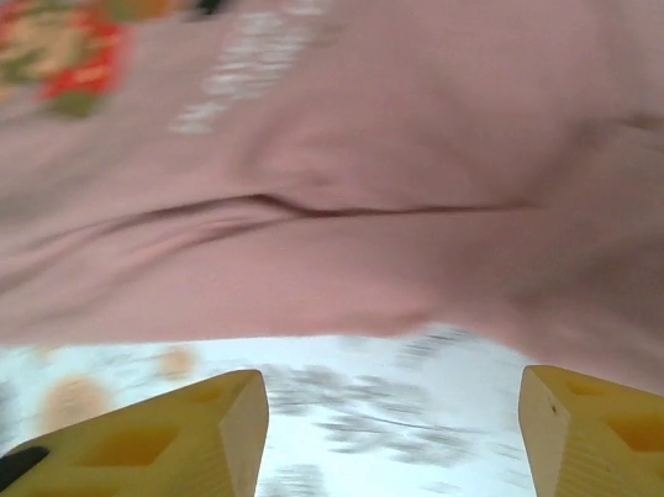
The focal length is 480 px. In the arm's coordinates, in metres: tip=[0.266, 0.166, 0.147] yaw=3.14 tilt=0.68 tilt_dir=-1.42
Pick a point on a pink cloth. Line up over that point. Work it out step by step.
Pink cloth: pixel (500, 126)
Going straight down, the gripper lands at: (427, 349)
Offset right in the image ≈ 0.040 m
Offset up in the image ≈ 0.107 m
Image right, in the arm's axes = (cos(yaw), sin(yaw)) = (cos(3.14), sin(3.14)) = (-1.000, 0.002)
Image up, in the arm's axes = (-sin(yaw), cos(yaw)) = (-0.002, -1.000)
Move = offset right × image right + offset up × image up = 0.040 × (-1.000, 0.002) + 0.107 × (-0.002, -1.000) = (-0.040, -0.107) m
New position = tip + move = (0.266, 0.166) + (-0.040, -0.107) = (0.226, 0.059) m
Distance to move = √((-0.040)² + (-0.107)²) = 0.114 m
Lined up before the move (within 0.02 m)? 0.114 ≥ 0.02, so no
